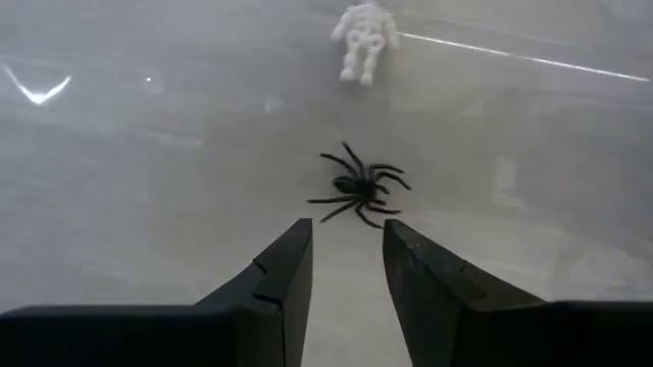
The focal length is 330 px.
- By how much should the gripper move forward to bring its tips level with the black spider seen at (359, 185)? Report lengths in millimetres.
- 21 millimetres
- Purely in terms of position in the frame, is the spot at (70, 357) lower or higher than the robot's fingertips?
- lower
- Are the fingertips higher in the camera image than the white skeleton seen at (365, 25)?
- no
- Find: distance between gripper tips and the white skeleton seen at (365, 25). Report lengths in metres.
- 0.070 metres
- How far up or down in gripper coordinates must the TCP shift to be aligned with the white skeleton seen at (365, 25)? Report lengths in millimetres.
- 66 millimetres up
